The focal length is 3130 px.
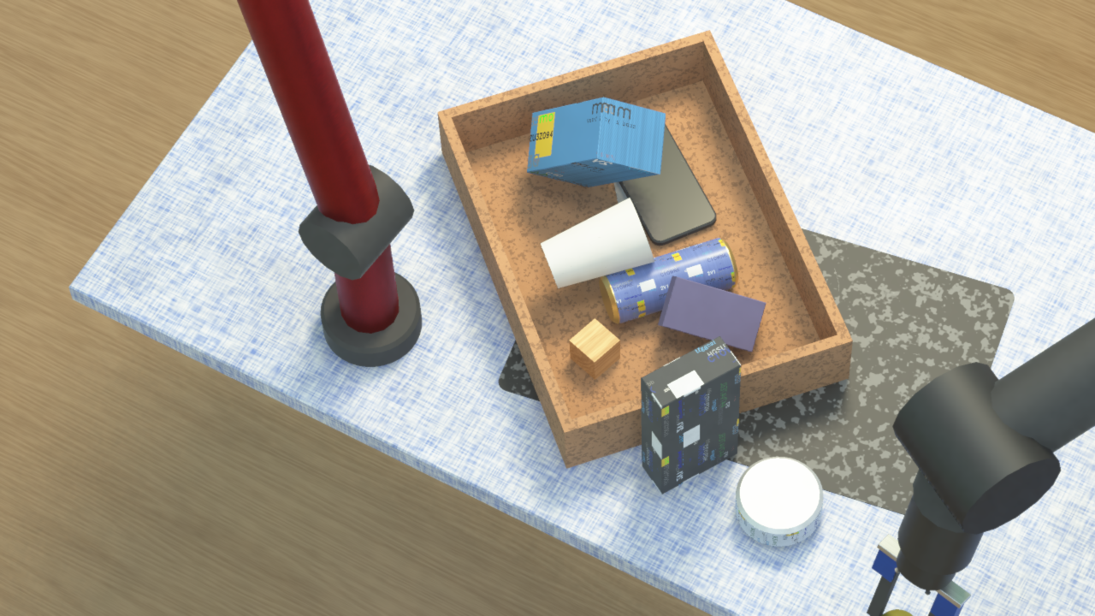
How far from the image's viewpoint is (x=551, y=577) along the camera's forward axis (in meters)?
3.976

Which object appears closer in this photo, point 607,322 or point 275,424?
point 607,322

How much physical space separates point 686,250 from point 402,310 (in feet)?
0.962

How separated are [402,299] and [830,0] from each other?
1431 millimetres

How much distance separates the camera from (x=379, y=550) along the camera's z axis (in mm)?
4003

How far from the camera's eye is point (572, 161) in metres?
3.157

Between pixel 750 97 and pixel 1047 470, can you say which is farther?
pixel 750 97

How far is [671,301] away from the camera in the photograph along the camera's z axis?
3123 mm

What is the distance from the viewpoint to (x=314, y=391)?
10.360ft

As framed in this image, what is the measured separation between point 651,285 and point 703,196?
14.7 cm

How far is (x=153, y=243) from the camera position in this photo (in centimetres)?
325.4

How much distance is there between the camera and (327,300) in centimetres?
317.1

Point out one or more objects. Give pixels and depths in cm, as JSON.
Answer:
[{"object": "box", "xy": [690, 414], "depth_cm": 297.6}]

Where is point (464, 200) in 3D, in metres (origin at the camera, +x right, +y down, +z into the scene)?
(-0.085, -0.111, 3.235)

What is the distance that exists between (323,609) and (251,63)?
0.878 meters

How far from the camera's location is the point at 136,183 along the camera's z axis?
4301mm

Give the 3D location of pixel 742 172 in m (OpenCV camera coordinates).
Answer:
(0.204, -0.141, 3.270)

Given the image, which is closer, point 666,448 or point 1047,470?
point 1047,470
